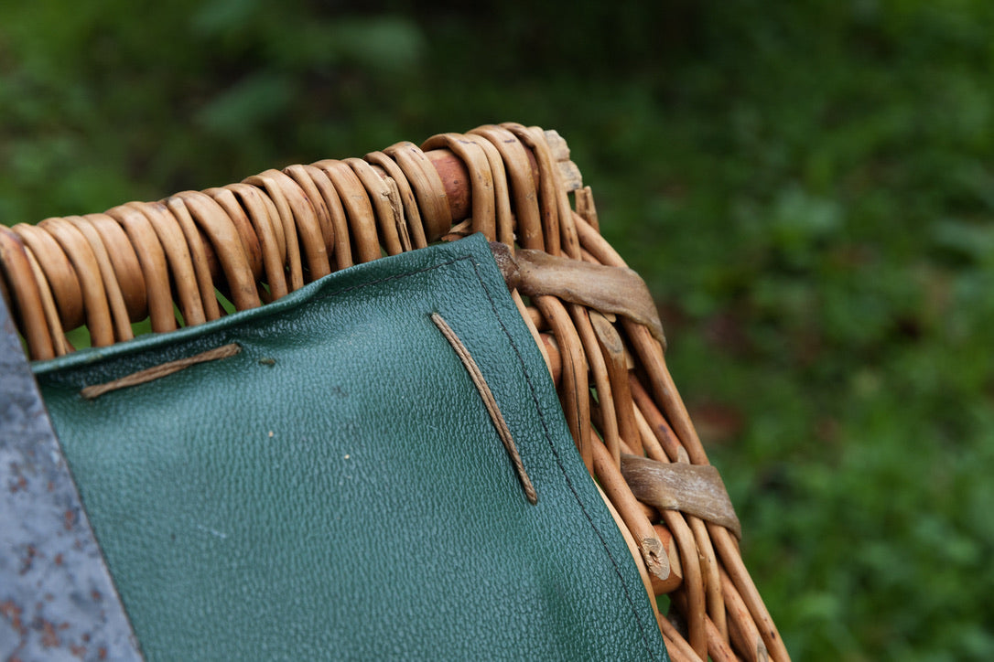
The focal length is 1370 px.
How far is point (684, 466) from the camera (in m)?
0.296
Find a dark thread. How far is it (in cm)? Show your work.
Pixel: (487, 404)
Edge pixels: (436, 313), (536, 501)
Span in the image = √((536 − 436)² + (501 − 313)²) = 213 px
Physical span ≈ 4.3 cm
Distance = focal length × physical span ÷ span in the image = 1370 × 4.3 ÷ 213 = 27.7 cm
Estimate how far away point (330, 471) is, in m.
0.255
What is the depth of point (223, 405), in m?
0.254
